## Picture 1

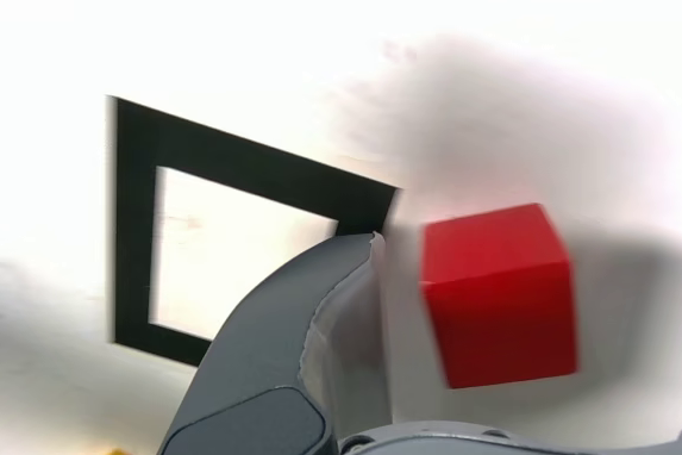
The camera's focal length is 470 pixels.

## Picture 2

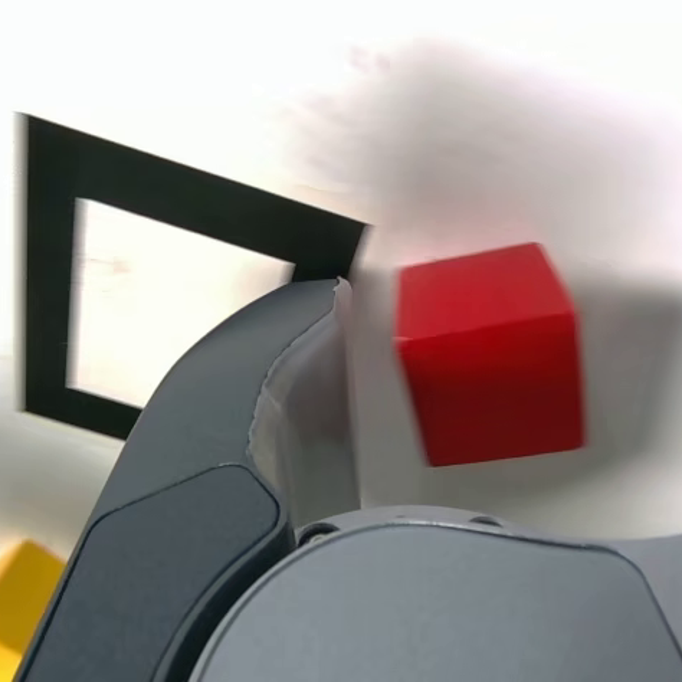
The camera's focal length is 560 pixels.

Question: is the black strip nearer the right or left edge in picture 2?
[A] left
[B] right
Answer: A

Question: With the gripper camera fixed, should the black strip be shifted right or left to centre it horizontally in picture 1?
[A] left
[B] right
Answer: B

